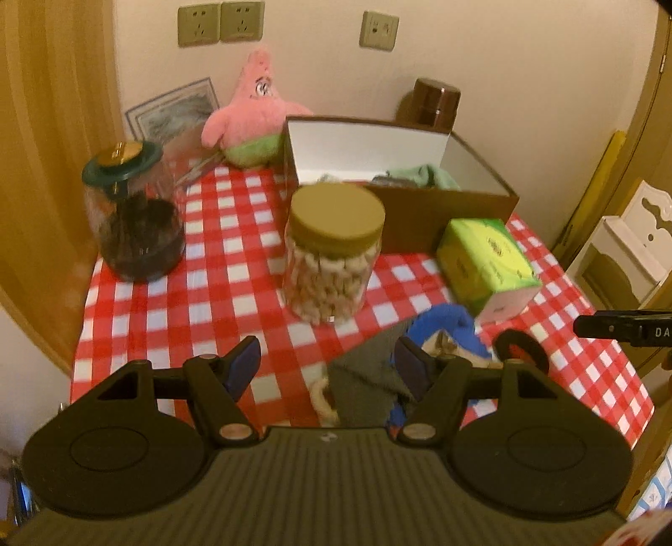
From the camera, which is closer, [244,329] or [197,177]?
[244,329]

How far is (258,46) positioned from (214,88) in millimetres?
126

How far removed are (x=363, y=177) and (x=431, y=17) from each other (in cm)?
45.2

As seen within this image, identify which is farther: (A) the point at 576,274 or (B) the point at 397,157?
(A) the point at 576,274

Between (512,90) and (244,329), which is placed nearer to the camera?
(244,329)

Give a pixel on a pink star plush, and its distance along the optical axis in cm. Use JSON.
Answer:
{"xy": [252, 109], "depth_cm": 50.4}

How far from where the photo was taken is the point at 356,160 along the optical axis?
23.65 inches

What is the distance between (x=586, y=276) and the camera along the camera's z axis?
3.334ft

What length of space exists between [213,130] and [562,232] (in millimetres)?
1834

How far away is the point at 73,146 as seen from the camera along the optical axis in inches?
12.16

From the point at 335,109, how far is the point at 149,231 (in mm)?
527

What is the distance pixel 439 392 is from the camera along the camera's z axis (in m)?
0.08

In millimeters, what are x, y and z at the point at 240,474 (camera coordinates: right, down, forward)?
(-16, 38, 47)

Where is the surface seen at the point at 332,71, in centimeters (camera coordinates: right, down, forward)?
(1.2, -42.9, 59.8)

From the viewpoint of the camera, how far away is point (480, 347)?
35.5 centimetres

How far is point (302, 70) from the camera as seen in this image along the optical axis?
22.77 inches

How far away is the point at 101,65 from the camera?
35.4 centimetres

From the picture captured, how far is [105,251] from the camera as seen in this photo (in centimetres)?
30.9
